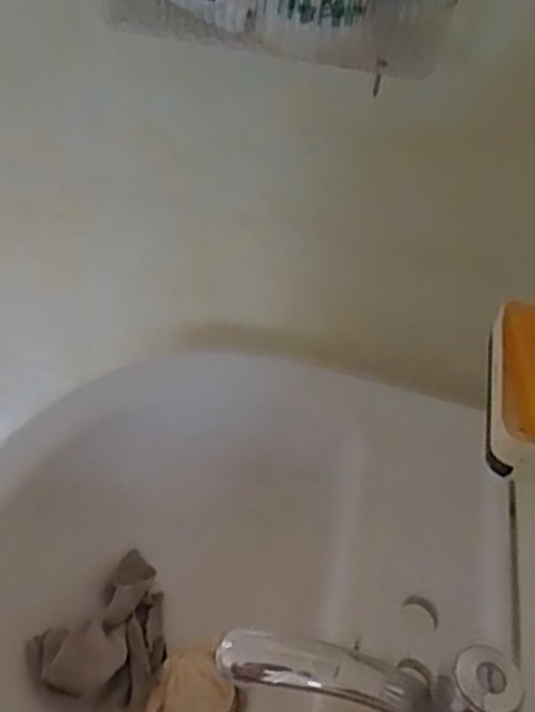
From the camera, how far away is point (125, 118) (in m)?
0.614

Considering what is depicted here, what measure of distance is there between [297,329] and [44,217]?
29.9cm

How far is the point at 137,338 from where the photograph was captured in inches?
31.98

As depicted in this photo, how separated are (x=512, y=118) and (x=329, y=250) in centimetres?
19.2

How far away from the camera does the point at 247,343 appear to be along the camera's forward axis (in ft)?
2.525

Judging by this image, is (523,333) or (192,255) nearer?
(523,333)

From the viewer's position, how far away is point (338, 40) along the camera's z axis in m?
0.470

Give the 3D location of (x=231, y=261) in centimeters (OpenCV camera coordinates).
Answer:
(-3.8, -9.7, 72.6)

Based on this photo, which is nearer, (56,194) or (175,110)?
(175,110)

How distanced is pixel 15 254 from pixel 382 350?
1.393 feet

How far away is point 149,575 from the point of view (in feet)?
2.189

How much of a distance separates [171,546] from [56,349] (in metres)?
0.337

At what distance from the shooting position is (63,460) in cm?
62.4

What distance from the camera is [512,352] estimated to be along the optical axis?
0.457 m

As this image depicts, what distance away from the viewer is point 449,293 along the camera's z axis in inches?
27.36

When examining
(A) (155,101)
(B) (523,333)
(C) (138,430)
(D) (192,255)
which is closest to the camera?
(B) (523,333)

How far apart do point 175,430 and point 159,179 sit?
243 mm

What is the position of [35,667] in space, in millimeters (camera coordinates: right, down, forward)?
(-194, 260, 581)

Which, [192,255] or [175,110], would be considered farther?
[192,255]

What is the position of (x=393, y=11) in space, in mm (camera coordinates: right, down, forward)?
(91, -250, 518)

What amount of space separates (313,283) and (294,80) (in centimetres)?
23.1

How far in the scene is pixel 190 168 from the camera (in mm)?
654

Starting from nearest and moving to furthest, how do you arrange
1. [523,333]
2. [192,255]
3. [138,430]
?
[523,333], [138,430], [192,255]
